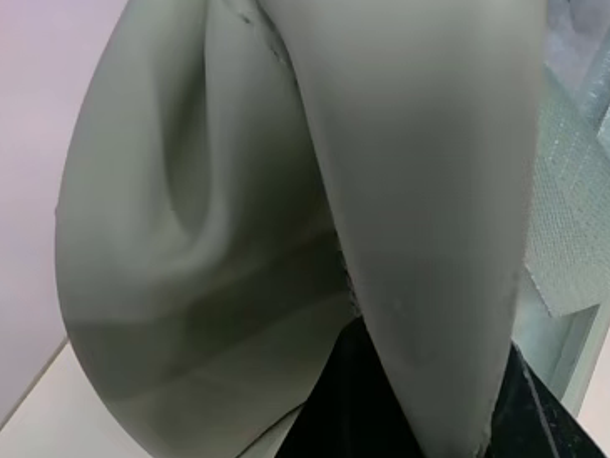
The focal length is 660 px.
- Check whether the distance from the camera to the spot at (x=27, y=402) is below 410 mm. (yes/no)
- yes
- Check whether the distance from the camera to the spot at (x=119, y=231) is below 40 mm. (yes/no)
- no
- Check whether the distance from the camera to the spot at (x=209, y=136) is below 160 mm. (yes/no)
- yes
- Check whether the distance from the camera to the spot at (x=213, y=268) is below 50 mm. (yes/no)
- no
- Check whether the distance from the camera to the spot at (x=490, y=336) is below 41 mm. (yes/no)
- no
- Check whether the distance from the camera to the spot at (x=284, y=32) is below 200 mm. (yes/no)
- yes
